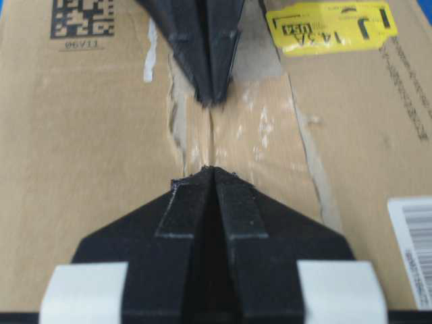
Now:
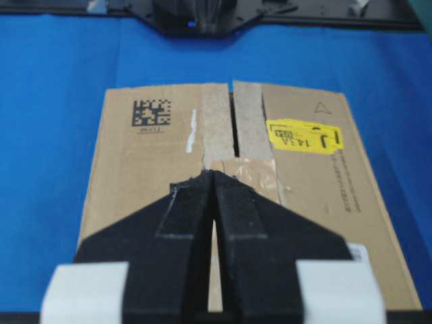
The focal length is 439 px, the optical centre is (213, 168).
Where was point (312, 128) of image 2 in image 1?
[342, 11]
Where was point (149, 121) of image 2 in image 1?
[79, 31]
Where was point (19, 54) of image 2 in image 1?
out of view
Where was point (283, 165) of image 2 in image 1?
[303, 80]
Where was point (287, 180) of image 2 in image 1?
[312, 107]
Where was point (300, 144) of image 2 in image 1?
[326, 41]
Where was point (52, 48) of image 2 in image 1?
out of view
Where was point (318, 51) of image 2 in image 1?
out of view
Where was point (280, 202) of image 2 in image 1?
[304, 148]
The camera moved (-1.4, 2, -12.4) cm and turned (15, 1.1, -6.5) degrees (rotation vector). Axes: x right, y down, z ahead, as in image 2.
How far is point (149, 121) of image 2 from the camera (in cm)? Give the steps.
In image 1: (79, 31)
Lens distortion: small
With the camera's turn undone = (79, 31) rotated by (-15, -1.1, 6.5) degrees = (86, 136)
Shift in x = 86 - 149 = -63 px
Pixels from centre = 86 - 213 = -127 px
Depth = (focal length * move right - pixels from centre * move ahead) / shift = (439 * (-1.4) - (-127) * (-12.4)) / (-63) = (-614.6 - 1574.8) / (-63) = -2189.4 / (-63) = 34.8 cm
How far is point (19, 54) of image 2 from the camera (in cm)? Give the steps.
In image 1: out of view, so can't triangulate
Depth ~ 58.1 cm
